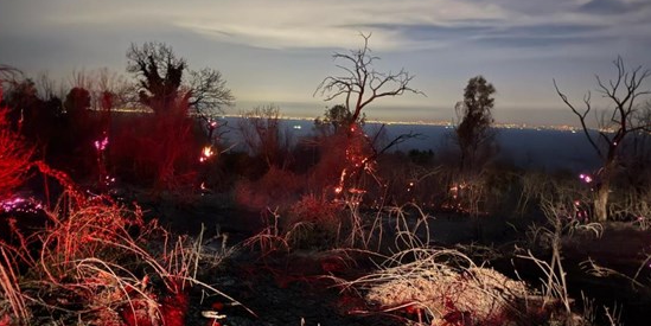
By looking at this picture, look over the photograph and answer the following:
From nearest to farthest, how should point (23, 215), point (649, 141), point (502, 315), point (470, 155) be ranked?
1. point (502, 315)
2. point (23, 215)
3. point (649, 141)
4. point (470, 155)

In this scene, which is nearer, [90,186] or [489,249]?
[489,249]

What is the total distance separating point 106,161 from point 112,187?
11.8ft

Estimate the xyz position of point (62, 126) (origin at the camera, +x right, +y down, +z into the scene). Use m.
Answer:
(-10.67, -1.49, 26.50)

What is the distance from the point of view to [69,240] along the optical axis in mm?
6589

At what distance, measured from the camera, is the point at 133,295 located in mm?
6517

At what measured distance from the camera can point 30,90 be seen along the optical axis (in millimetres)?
28078

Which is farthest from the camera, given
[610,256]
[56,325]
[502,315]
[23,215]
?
[610,256]

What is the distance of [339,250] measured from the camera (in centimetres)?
1016

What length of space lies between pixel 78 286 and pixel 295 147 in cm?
2402

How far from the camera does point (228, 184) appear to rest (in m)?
24.9

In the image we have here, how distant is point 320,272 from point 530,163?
1288 inches

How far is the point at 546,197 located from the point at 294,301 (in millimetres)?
17293

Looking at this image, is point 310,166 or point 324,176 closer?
point 324,176

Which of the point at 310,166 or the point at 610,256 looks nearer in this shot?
the point at 610,256

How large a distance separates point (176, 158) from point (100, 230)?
1797 cm

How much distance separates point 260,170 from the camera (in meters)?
28.1

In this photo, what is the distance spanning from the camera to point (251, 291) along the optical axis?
26.0 ft

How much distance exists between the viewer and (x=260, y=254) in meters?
11.0

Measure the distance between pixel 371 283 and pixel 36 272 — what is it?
13.2 ft

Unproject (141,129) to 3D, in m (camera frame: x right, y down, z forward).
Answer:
(-7.42, -1.34, 26.44)

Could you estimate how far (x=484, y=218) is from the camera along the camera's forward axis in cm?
1984

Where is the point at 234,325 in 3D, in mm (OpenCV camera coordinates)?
(-881, 1567, 6330)
